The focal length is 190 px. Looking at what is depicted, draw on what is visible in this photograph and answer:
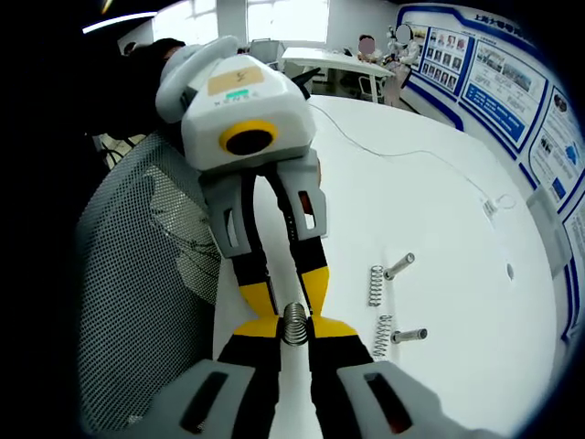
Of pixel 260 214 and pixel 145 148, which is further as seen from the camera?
pixel 260 214

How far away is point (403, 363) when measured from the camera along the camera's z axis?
16.6 centimetres

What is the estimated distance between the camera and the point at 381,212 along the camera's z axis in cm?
29.2

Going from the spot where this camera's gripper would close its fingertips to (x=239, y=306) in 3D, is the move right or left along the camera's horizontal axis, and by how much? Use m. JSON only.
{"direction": "left", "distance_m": 0.072}

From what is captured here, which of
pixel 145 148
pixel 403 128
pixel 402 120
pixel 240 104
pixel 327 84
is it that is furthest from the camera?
pixel 327 84

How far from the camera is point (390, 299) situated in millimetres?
215

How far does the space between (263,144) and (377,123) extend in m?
0.534

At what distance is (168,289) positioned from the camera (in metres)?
0.177

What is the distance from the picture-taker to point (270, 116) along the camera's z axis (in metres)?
0.073

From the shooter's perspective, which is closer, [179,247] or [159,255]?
[159,255]

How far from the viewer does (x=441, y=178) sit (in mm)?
359

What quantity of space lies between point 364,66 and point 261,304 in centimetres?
220.2

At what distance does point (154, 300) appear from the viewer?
0.155 m

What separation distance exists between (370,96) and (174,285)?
2.454 meters

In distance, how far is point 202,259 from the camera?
0.239m

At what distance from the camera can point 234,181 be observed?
0.125 meters

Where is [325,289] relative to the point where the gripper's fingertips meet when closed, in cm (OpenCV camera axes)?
(1.8, -1.5, 0.9)

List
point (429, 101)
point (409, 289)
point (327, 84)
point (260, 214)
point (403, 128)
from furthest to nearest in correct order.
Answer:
point (327, 84) → point (429, 101) → point (403, 128) → point (260, 214) → point (409, 289)

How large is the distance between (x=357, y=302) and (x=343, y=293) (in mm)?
22

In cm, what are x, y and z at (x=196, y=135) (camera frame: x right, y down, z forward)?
(-4.4, -3.9, 7.0)

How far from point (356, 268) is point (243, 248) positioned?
0.541ft

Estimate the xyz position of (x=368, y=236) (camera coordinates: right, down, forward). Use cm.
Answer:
(10.6, 1.6, 26.7)

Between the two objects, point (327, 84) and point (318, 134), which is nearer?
point (318, 134)

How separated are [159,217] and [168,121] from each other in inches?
5.70

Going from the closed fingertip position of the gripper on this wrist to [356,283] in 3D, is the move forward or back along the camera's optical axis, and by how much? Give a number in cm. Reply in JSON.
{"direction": "forward", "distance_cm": 10.2}

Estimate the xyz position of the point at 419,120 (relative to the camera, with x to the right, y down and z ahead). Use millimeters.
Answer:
(483, -413, 561)

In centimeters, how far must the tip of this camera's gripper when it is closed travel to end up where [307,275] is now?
2.8
